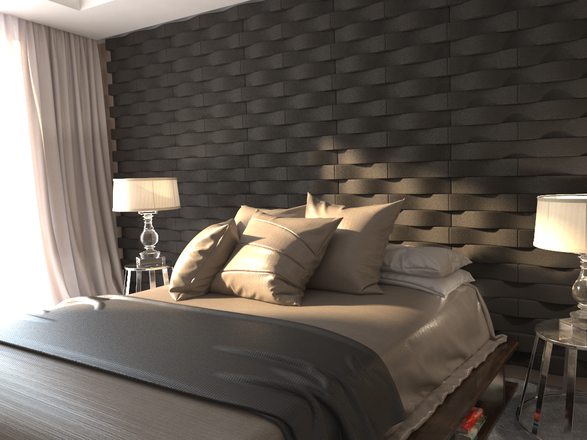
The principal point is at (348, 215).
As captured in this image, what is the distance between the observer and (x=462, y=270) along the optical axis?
292cm

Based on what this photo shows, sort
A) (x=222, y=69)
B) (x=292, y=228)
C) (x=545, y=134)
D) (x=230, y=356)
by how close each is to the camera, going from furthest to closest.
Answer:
(x=222, y=69)
(x=545, y=134)
(x=292, y=228)
(x=230, y=356)

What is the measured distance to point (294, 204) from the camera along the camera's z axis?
3.60 meters

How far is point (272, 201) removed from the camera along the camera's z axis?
3737mm

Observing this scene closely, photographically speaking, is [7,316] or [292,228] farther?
[7,316]

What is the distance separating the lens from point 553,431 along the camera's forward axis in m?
2.38

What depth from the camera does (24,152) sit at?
393 centimetres

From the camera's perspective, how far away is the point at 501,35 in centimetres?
279

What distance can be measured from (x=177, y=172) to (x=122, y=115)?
0.88 meters

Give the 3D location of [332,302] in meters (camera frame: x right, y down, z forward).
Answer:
(-0.08, 0.42, 2.40)

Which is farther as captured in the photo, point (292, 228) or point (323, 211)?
point (323, 211)

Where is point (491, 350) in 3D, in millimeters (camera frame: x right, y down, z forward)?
(749, 715, 2653)

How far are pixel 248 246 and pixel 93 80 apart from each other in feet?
9.84

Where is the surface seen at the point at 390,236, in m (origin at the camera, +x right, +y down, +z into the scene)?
(0.27, 0.14, 3.22)

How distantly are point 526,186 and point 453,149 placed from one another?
477 millimetres

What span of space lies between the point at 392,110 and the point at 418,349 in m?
1.60

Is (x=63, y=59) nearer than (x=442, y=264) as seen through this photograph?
No

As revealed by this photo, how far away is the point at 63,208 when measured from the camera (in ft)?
13.8

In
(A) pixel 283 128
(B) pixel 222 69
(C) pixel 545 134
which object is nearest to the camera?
(C) pixel 545 134

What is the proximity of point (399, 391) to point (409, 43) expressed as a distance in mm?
2082

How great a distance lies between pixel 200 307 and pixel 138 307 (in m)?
0.32

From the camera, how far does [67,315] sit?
226 centimetres

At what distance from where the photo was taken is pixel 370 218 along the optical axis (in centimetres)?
265
